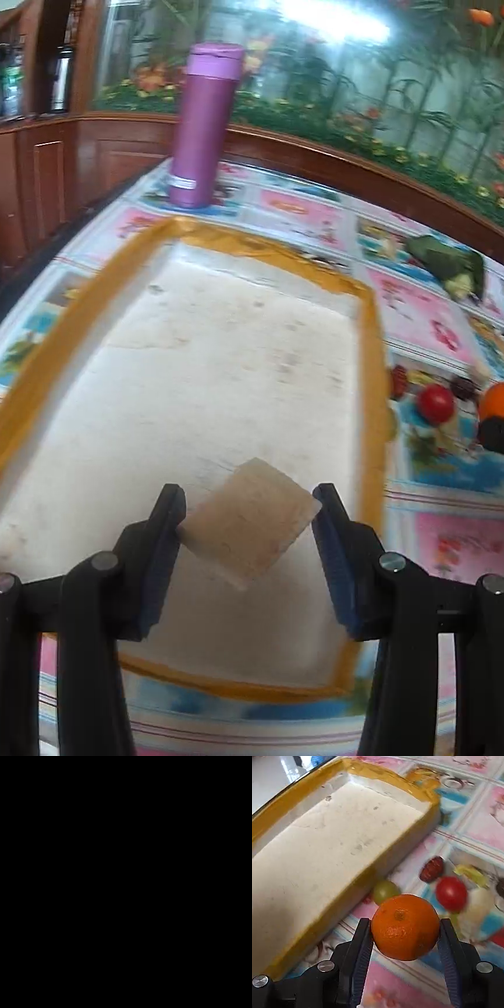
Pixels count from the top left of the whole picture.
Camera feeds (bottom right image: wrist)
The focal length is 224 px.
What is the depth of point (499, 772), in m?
0.337
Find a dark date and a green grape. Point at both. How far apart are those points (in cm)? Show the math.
Dark date: at (432, 868), depth: about 21.6 cm
Green grape: at (386, 889), depth: about 20.2 cm
Offset in the image plane: about 4.8 cm
Depth offset = 21.6 - 20.2 = 1.4 cm
Distance = sqrt(offset in the image plane^2 + depth offset^2) = sqrt(4.8^2 + 1.4^2) = 5.0 cm
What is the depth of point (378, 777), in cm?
29.4
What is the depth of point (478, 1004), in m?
0.060
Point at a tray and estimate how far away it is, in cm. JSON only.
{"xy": [317, 857], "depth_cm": 25.8}
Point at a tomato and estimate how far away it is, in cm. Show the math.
Pixel: (451, 893)
Edges: (438, 880), (465, 907)
Span in the image = sqrt((465 - 438)^2 + (907 - 880)^2) = 38 px
Actual span: about 3.4 cm
Depth = focal length * actual span / span in the image = 224 * 3.4 / 38 = 20.0 cm
